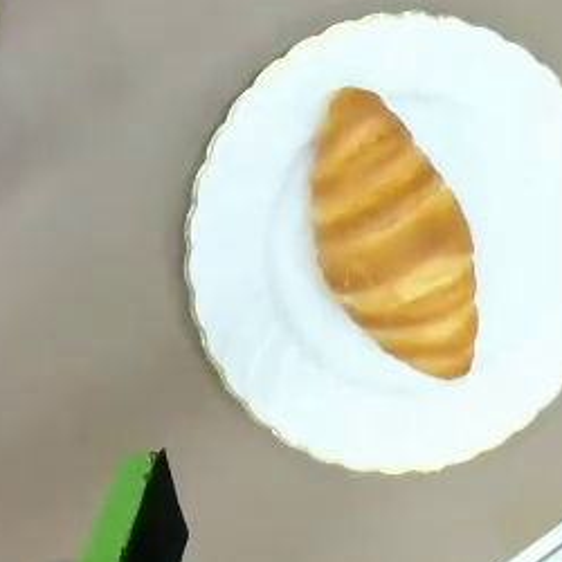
[request] Camera-to-golden-brown croissant range? Measure in m. Tell me briefly.
[reply] Approximately 0.360 meters.
[request] How much does the golden-brown croissant measure along its longest side? Measure in m. Answer in a sentence.
[reply] It comes to about 0.120 meters.
[request] How wide must the gripper open to fit around the golden-brown croissant? Measure in m. Tell me briefly.
[reply] 0.071 meters
